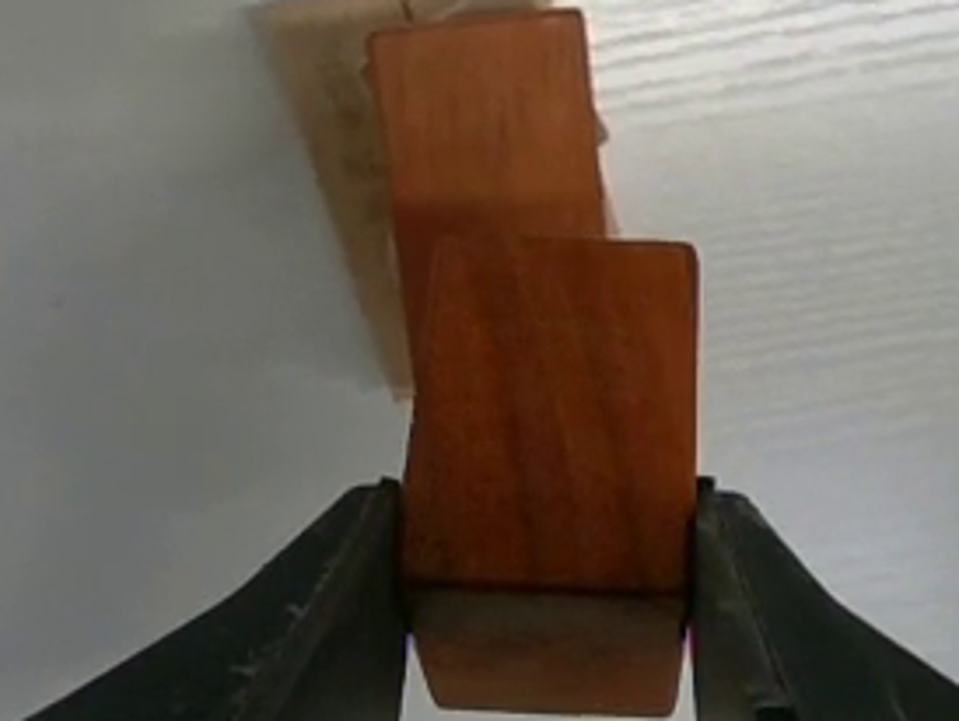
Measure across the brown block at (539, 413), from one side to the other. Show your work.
True size ≈ 2.8 cm
Edge pixels: (413, 409), (693, 420)
Size in the image = sqrt((693 - 413)^2 + (420 - 409)^2) = 280 px
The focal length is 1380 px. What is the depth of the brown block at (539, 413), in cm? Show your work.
Depth = focal length * true size / size in the image = 1380 * 2.8 / 280 = 13.8 cm
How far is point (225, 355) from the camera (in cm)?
26.0
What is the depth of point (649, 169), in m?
0.27
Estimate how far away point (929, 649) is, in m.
0.30
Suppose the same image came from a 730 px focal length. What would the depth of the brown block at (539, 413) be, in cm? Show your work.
Depth = focal length * true size / size in the image = 730 * 2.8 / 280 = 7.3 cm
